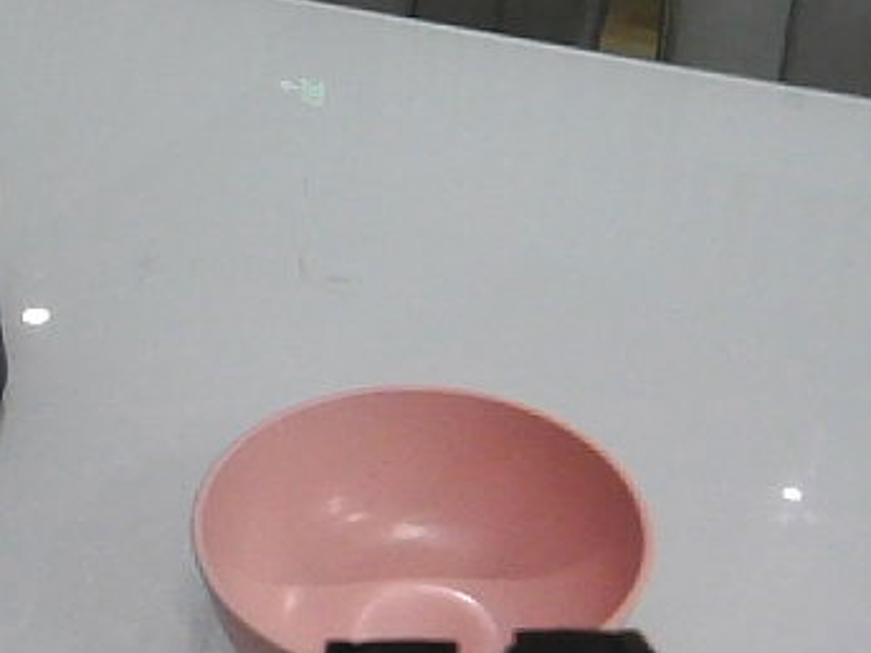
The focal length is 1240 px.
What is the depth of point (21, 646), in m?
0.387
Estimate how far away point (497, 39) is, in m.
0.904
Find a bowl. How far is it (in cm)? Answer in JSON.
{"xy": [388, 509], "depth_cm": 41.8}
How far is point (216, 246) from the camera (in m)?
0.612
